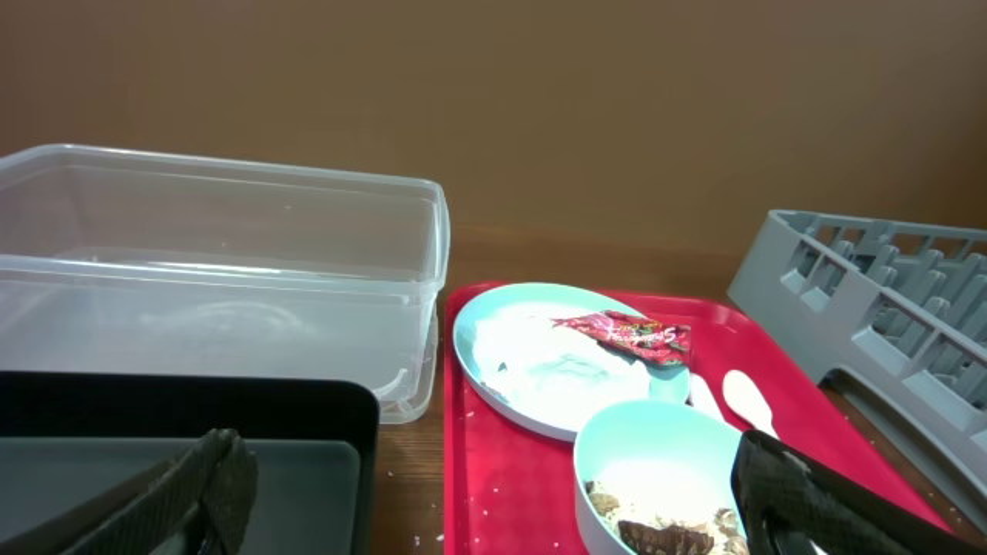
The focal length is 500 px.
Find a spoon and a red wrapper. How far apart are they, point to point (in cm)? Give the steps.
Spoon: at (742, 393), depth ≈ 38.5 cm
Red wrapper: at (659, 344), depth ≈ 40.4 cm
Offset in the image plane ≈ 6.9 cm
Depth offset = 40.4 - 38.5 = 1.9 cm
Distance = √(offset in the image plane² + depth offset²) = √(6.9² + 1.9²) = 7.2 cm
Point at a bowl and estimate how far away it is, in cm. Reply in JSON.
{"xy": [653, 440], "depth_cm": 31.0}
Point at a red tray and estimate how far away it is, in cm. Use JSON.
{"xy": [509, 464], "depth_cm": 30.7}
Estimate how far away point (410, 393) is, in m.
0.34
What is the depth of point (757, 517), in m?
0.09
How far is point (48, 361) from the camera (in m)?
0.31
